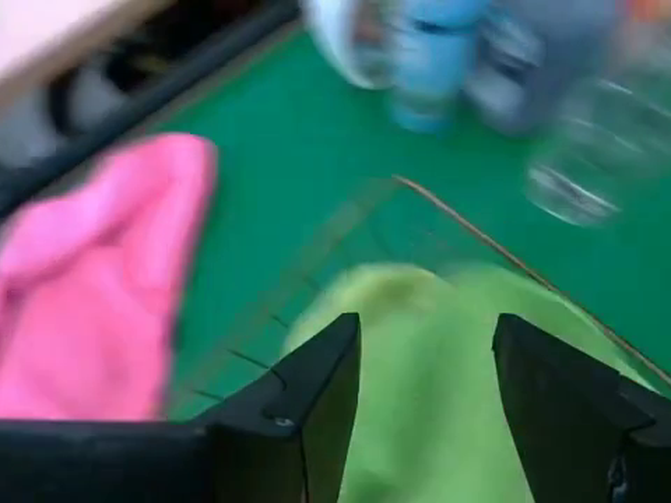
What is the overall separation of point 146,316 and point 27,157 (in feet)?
0.656

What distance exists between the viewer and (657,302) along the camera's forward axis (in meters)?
0.349

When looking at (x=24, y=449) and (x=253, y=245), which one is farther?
(x=253, y=245)

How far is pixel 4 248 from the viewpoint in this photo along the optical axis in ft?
1.225

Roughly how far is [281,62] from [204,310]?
0.251 m

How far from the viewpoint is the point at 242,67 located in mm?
453

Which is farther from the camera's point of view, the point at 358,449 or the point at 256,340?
the point at 256,340

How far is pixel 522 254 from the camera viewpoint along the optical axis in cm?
37.0

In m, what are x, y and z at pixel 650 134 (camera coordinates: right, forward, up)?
(0.287, 0.388, 0.107)

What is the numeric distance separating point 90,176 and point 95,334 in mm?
152

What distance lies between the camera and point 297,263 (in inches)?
15.24

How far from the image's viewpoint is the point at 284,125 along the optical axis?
42.9 centimetres

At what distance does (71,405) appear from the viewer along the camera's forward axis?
34.2 centimetres

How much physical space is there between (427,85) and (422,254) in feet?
0.443

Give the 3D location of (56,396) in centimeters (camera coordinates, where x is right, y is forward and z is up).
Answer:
(-20.2, 34.3, -10.5)

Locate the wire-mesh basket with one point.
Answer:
[340,245]

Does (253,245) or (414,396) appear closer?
(414,396)

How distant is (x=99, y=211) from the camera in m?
0.388
